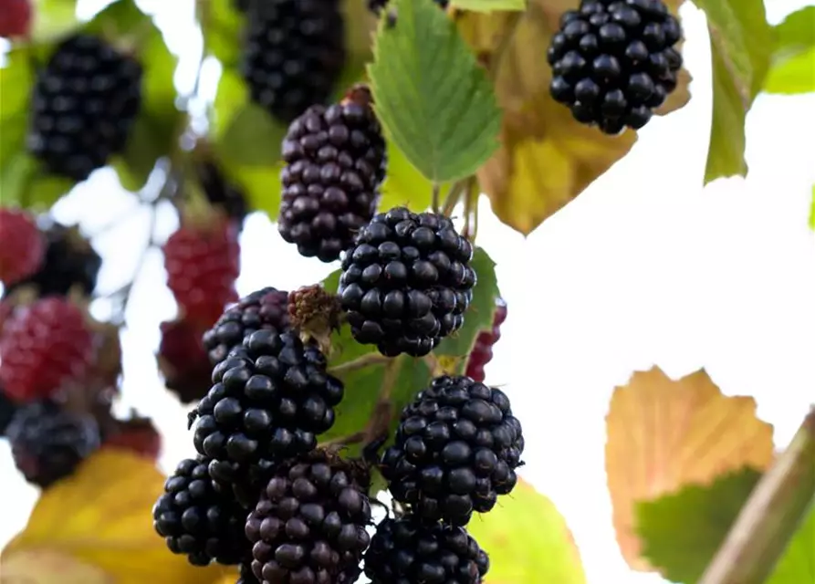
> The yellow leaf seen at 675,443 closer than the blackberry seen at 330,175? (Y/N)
N.
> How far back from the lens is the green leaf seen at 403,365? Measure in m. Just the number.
0.233
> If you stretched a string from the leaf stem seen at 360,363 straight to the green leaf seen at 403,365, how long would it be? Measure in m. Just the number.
0.008
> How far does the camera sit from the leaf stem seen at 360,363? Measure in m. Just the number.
0.227
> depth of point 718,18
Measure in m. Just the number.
0.247
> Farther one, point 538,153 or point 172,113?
point 172,113
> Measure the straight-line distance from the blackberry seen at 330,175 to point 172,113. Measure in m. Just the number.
0.164
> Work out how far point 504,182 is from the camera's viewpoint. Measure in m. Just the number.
0.272
